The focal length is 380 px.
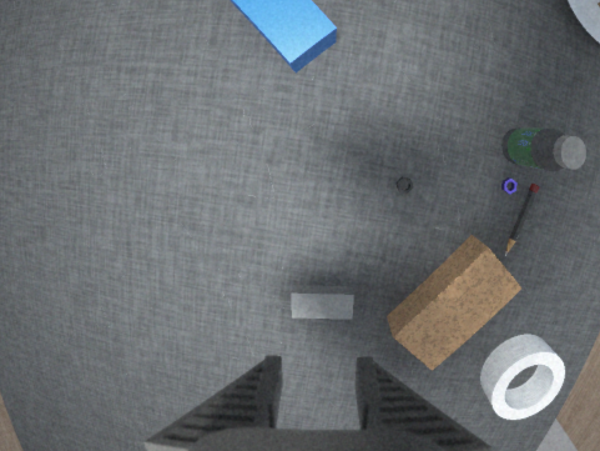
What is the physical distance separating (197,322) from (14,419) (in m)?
0.566

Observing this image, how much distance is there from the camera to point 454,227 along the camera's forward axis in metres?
0.403

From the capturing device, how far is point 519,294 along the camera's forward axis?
1.361 ft

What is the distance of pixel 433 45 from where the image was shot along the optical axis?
1.177 feet

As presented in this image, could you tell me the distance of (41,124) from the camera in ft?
1.351

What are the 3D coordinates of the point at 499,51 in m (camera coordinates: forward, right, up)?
(0.352, 0.221, 0.201)

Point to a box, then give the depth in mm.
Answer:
(453,302), 370 mm

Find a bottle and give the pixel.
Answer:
(543, 149)

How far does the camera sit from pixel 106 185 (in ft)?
1.392

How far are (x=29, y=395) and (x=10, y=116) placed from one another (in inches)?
19.57

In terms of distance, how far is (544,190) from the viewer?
1.255ft

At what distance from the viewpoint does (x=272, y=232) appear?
42.2cm

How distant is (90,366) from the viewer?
1.622ft

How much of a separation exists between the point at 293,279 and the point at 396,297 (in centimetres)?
12.3

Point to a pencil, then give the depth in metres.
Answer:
(522, 216), 0.383 metres

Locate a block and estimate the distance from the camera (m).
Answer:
(322, 301), 0.411 m

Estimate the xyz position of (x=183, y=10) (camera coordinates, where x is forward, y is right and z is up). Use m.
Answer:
(0.369, -0.135, 0.247)

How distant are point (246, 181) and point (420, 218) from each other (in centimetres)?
19.8

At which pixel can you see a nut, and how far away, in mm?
[409, 188], 389 mm
